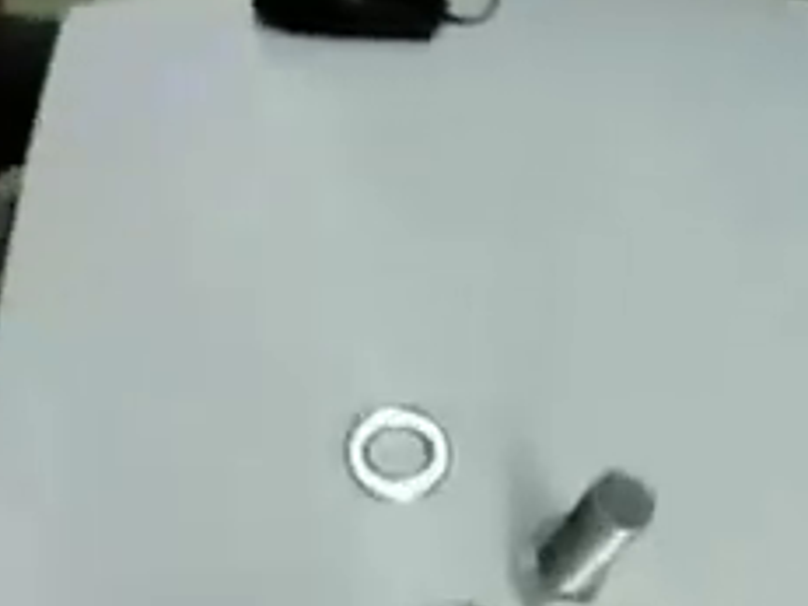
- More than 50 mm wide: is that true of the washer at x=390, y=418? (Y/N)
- N.
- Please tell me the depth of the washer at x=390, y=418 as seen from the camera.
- 0.266 m.
